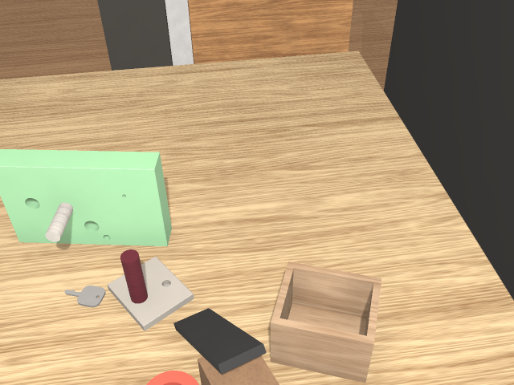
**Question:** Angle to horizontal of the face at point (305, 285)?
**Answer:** ~90°

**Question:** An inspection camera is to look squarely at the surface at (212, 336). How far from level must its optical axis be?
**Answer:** ~53°

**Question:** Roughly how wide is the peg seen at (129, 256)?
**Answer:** ~0.019 m

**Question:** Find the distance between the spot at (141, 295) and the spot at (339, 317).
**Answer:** ~0.216 m

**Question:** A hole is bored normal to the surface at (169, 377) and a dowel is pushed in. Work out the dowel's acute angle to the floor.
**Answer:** ~90°

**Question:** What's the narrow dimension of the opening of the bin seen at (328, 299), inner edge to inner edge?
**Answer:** ~0.065 m

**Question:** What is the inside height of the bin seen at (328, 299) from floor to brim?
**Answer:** ~0.059 m

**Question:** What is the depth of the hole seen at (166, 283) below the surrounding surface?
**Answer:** ~0.007 m

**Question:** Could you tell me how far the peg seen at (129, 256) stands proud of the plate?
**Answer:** ~0.067 m

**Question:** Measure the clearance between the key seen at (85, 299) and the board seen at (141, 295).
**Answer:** ~0.004 m

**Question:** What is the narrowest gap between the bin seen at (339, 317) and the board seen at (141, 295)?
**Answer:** ~0.103 m

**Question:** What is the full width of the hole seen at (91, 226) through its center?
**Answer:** ~0.018 m

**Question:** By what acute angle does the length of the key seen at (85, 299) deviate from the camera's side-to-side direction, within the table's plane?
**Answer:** ~13°

